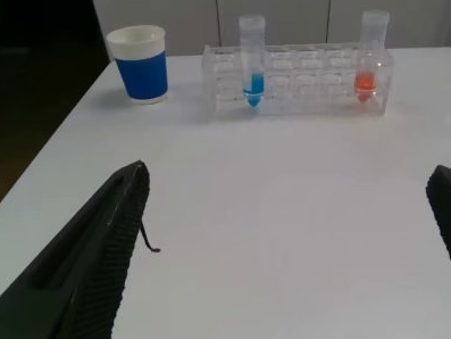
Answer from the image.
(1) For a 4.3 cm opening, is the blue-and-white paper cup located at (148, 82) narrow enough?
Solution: nope
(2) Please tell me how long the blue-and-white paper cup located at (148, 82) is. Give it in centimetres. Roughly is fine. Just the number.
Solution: 11
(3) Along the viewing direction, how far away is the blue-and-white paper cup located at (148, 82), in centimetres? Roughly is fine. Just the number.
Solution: 51
